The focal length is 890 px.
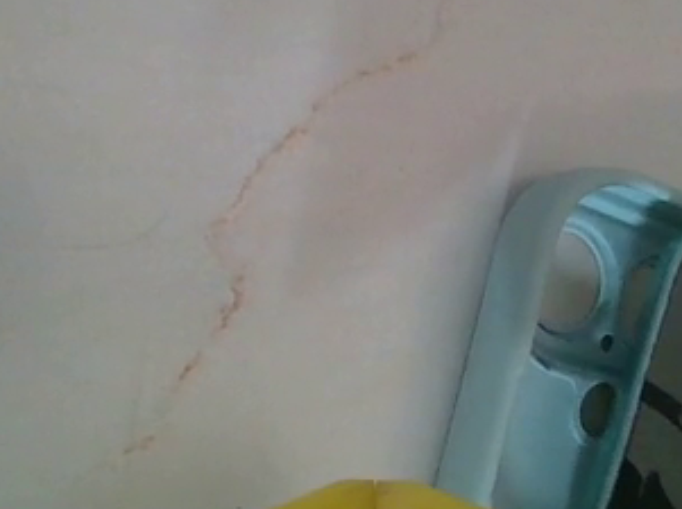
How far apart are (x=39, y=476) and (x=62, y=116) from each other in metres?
0.04

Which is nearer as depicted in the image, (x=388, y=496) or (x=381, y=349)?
(x=388, y=496)

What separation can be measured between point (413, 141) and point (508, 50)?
2.1cm

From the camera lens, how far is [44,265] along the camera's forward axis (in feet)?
0.32

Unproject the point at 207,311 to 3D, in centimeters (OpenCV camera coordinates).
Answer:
(-1.5, 0.6, 10.4)

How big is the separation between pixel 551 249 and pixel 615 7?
42mm

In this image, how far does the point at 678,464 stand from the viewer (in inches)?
4.60

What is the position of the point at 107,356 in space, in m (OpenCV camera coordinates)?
(-0.025, 0.011, 0.099)

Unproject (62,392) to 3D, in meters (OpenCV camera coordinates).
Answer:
(-0.030, 0.015, 0.097)

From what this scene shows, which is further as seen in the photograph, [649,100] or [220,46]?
[649,100]

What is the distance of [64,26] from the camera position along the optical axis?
0.10 m

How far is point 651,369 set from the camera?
0.12m

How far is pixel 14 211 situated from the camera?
0.310 feet

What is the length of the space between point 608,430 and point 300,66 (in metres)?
0.06

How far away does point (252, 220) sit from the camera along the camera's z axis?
0.349ft

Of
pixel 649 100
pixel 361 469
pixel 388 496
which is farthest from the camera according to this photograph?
pixel 649 100

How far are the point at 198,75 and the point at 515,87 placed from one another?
0.05 metres

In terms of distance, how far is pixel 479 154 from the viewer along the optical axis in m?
0.12

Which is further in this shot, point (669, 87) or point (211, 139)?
point (669, 87)

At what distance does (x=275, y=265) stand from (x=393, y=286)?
0.02m

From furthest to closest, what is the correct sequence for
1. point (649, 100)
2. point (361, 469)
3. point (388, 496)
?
point (649, 100) > point (361, 469) > point (388, 496)

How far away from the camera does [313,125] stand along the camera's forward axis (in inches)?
4.32

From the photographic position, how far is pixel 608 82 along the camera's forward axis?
0.13m
